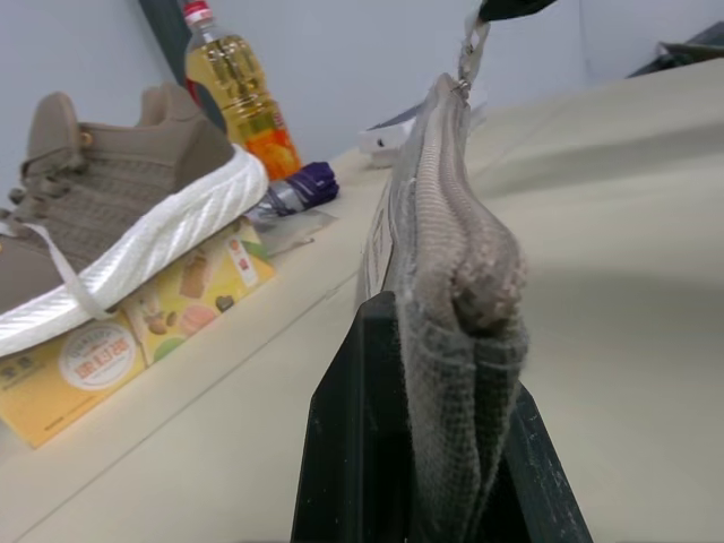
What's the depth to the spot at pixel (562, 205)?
The depth is 30.9 cm.
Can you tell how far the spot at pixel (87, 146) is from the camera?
Estimated at 28.8 cm.
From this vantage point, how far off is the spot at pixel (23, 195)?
Roughly 29.3 cm.
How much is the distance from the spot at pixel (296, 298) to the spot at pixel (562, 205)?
My estimate is 20.2 cm.
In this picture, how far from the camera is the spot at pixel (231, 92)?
The depth is 56.3 cm.
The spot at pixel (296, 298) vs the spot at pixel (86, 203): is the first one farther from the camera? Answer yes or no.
Yes
